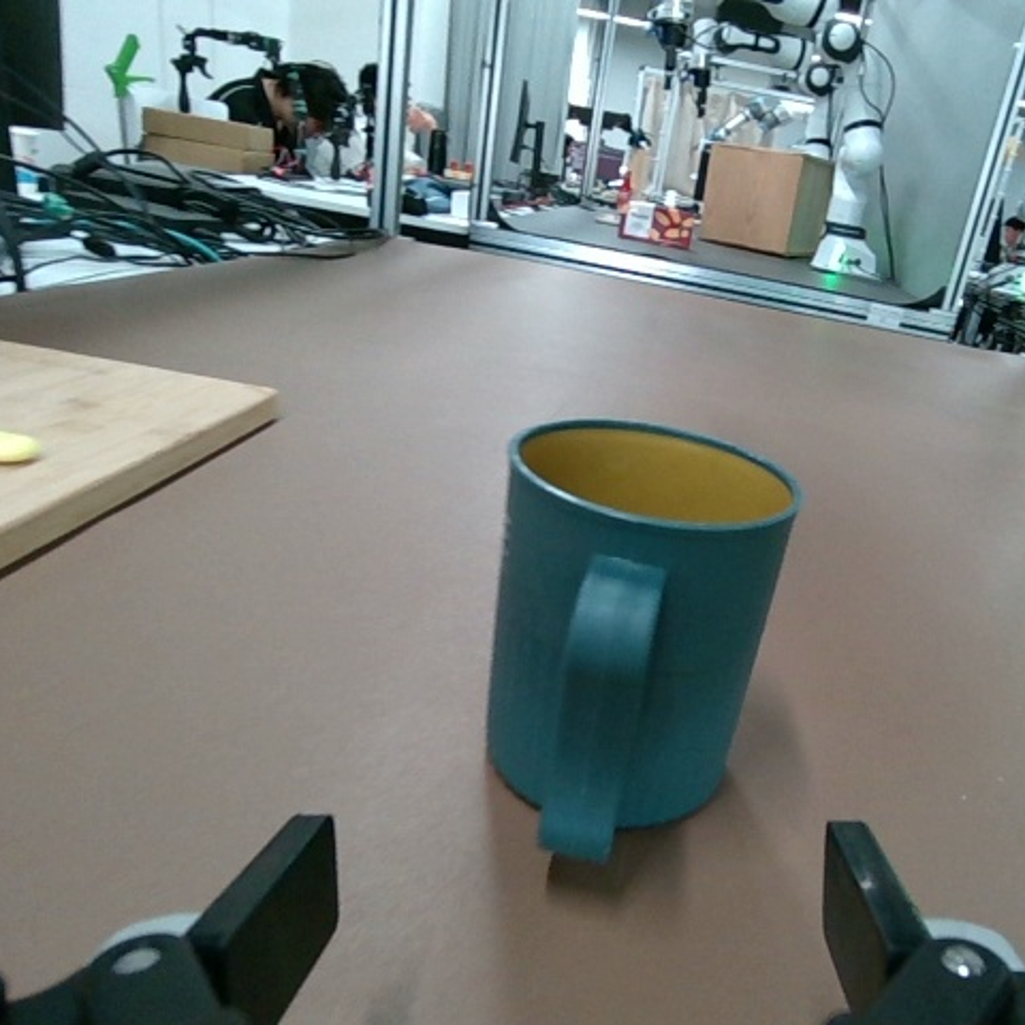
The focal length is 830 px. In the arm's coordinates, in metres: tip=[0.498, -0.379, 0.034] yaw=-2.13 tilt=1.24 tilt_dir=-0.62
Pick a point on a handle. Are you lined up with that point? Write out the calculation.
Handle: pixel (609, 650)
Going straight down, the gripper lands at: (558, 989)
Offset right in the picture ≈ 0.001 m
Offset up in the picture ≈ 0.027 m
Picture right, in the arm's axes = (cos(yaw), sin(yaw)) = (cos(-2.13), sin(-2.13)) = (-0.531, -0.848)
Picture up, in the arm's axes = (-sin(yaw), cos(yaw)) = (0.848, -0.531)
Move = offset right × picture right + offset up × picture up = 0.001 × (-0.531, -0.848) + 0.027 × (0.848, -0.531) = (0.022, -0.015) m
Target = tip + move = (0.498, -0.379) + (0.022, -0.015) = (0.520, -0.394) m
Length of the move = √(0.022² + (-0.015)²) = 0.027 m
Lined up (within 0.02 m)? 0.027 ≥ 0.02, so no
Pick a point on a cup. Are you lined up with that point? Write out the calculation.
Cup: pixel (645, 532)
Going straight down, the gripper lands at: (558, 989)
Offset right in the picture ≈ 0.006 m
Offset up in the picture ≈ 0.051 m
Picture right, in the arm's axes = (cos(yaw), sin(yaw)) = (cos(-2.13), sin(-2.13)) = (-0.531, -0.848)
Picture up, in the arm's axes = (-sin(yaw), cos(yaw)) = (0.848, -0.531)
Move = offset right × picture right + offset up × picture up = 0.006 × (-0.531, -0.848) + 0.051 × (0.848, -0.531) = (0.040, -0.032) m
Target = tip + move = (0.498, -0.379) + (0.040, -0.032) = (0.538, -0.411) m
Length of the move = √(0.040² + (-0.032)²) = 0.051 m
Lined up (within 0.02 m)? 0.051 ≥ 0.02, so no
